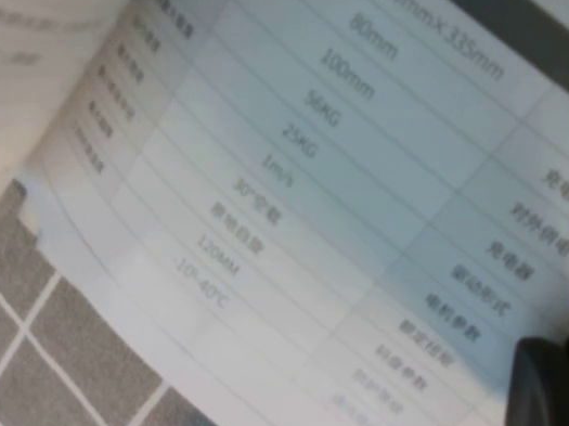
What's the distance to point [390, 274] from the camera position? Tell me briefly.
Answer: Point [390, 274] sits 5.1 inches from the camera.
Please report the distance between the lens and point [153, 323]. Tell me briefly.
Answer: Point [153, 323] lies at roughly 6.2 inches from the camera.
Camera distance of point [118, 167]? Tell me briefly.
Answer: Measured from the camera, point [118, 167] is 6.2 inches away.
If I'm looking through this camera, how far away is point [142, 134]? Tell me briefly.
Answer: Point [142, 134] appears at a camera distance of 6.0 inches.
Distance from camera: which is greater, point [547, 408] or point [382, 166]? Tell me briefly.
Answer: Of the pair point [547, 408] and point [382, 166], the one farther out is point [382, 166].
Compute the depth of point [181, 387] in camera coordinates. Tell me briefly.
Answer: The z-distance from the camera to point [181, 387] is 6.2 inches.
Measure the straight-line distance from point [390, 274] to point [181, 387]. Tell me briefly.
Answer: The direct distance between point [390, 274] and point [181, 387] works out to 2.4 inches.
